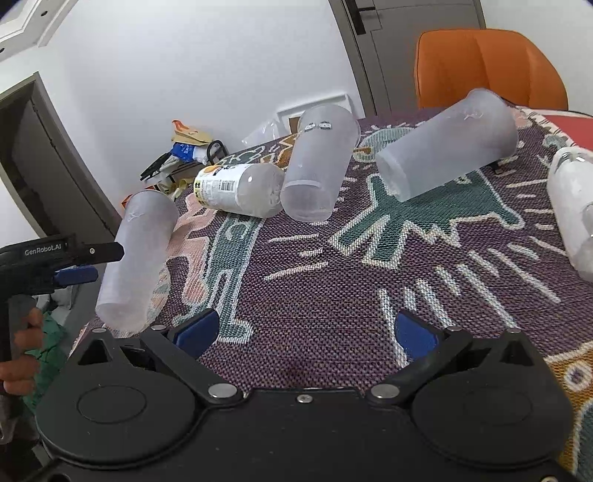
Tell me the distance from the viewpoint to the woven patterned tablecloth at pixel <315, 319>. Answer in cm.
19.6 cm, roughly.
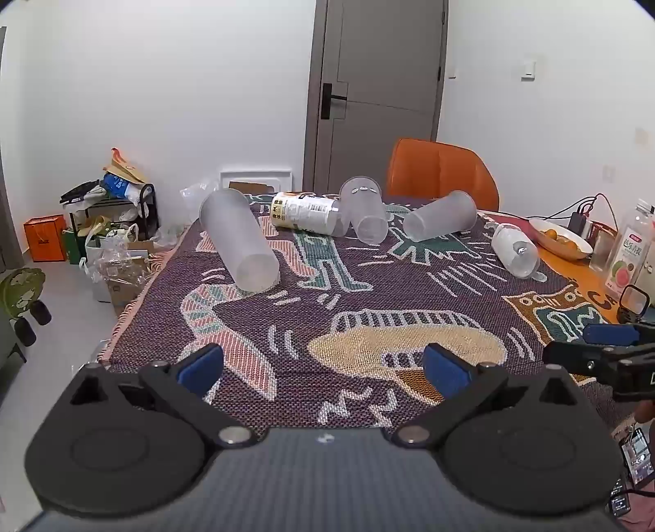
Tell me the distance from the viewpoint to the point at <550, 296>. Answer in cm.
39.4 cm, roughly.
